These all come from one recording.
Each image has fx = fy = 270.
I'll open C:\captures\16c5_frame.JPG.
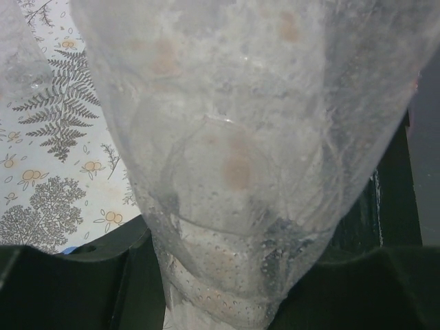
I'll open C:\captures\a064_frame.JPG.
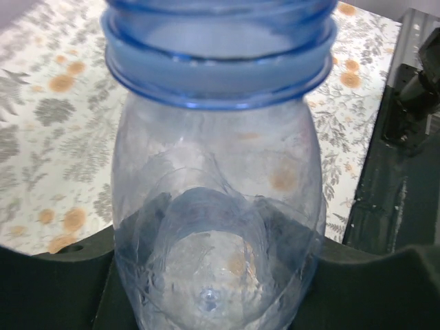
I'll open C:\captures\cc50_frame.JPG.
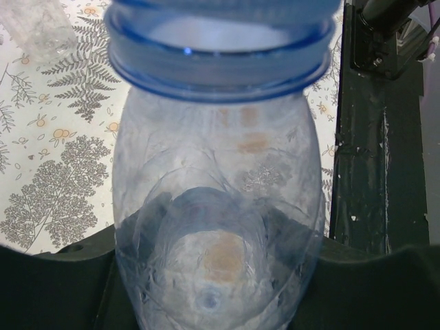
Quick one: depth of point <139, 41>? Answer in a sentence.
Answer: From the look of it, point <139, 41> is 319 millimetres from the camera.
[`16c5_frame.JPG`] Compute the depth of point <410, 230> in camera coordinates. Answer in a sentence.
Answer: Seen from the camera, point <410, 230> lies at a depth of 324 millimetres.
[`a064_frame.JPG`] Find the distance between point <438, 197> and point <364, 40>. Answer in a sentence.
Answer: The estimated distance from point <364, 40> to point <438, 197> is 352 millimetres.
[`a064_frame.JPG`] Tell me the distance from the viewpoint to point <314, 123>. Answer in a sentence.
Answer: The range from the camera to point <314, 123> is 466 millimetres.
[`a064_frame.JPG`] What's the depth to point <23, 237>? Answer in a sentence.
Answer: The distance from the camera to point <23, 237> is 355 millimetres.
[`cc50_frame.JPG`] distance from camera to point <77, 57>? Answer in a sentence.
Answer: The z-distance from the camera to point <77, 57> is 334 millimetres.
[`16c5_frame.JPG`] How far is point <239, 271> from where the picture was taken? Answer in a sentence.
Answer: The z-distance from the camera to point <239, 271> is 53 millimetres.
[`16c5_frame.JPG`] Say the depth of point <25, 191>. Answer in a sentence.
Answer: In camera coordinates, point <25, 191> has a depth of 268 millimetres.
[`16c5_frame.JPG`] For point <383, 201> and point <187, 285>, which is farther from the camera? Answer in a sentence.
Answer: Between point <187, 285> and point <383, 201>, the one that lies farther from the camera is point <383, 201>.
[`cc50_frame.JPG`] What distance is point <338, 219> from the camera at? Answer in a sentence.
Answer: Measured from the camera, point <338, 219> is 316 millimetres away.
